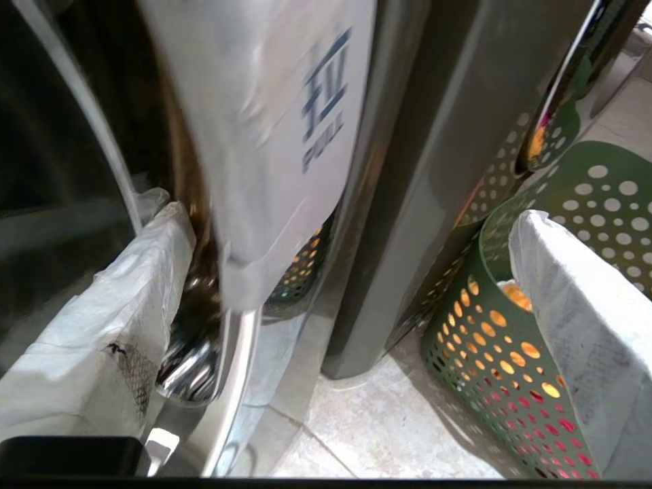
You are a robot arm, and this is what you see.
**Question:** Out of the spot at pixel (503, 375) and the spot at pixel (339, 424), which one is the farther away? Use a full sentence.
**Answer:** Comparing the spot at pixel (339, 424) and the spot at pixel (503, 375), the more distant object is the spot at pixel (339, 424).

**Question:** Need depth of the spot at pixel (346, 407) from the camera. Use a full sentence.
**Answer:** Along the camera's viewing axis, the spot at pixel (346, 407) is 632 mm out.

**Question:** Compare the depth of the spot at pixel (640, 102) and the spot at pixel (382, 418). Which is farther? Use a full sentence.
**Answer:** Checking the spot at pixel (640, 102) against the spot at pixel (382, 418), the farther from the camera turns out to be the spot at pixel (640, 102).

**Question:** Estimate depth: the spot at pixel (553, 187). Answer in a sentence.
**Answer:** The distance between the camera and the spot at pixel (553, 187) comes out to 599 mm.

**Question:** Measure how far the spot at pixel (503, 375) and the spot at pixel (339, 424) are from each other. Use a full sentence.
**Answer:** The spot at pixel (503, 375) and the spot at pixel (339, 424) sit about 255 mm from each other.

**Question:** How far does the spot at pixel (638, 210) lie from the point of view of this shot? Answer in a sentence.
**Answer:** The distance between the camera and the spot at pixel (638, 210) comes out to 549 mm.

